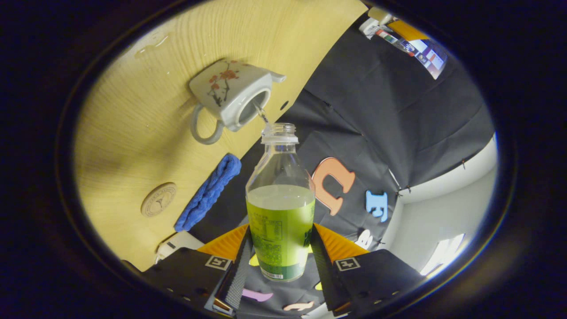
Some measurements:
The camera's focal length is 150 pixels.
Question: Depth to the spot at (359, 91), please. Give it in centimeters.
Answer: 66.3 cm

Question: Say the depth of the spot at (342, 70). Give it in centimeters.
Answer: 56.8 cm

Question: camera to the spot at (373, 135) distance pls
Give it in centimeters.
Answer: 93.3 cm

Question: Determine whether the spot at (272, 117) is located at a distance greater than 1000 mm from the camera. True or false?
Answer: false

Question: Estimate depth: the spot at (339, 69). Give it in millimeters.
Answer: 579 mm

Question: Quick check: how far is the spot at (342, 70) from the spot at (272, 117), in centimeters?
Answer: 50.7 cm

